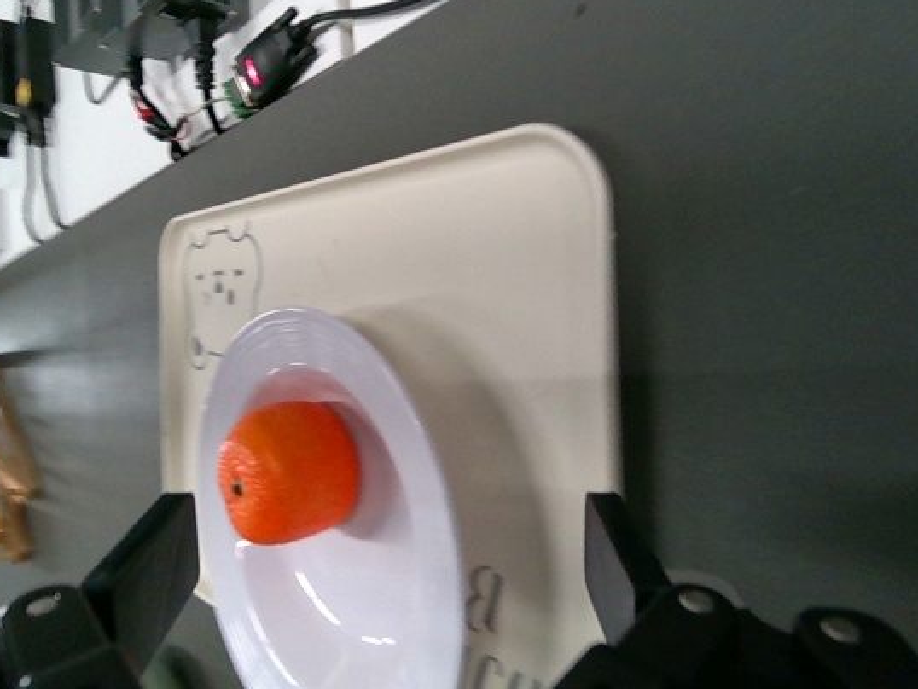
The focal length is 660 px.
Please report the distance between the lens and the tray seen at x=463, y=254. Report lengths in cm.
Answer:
around 29.1 centimeters
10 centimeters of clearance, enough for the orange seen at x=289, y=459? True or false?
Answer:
true
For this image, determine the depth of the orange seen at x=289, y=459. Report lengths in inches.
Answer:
around 12.1 inches
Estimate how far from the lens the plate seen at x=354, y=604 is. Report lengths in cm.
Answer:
around 34.7 centimeters
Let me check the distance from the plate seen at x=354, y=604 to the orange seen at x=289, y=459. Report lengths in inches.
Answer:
around 3.9 inches
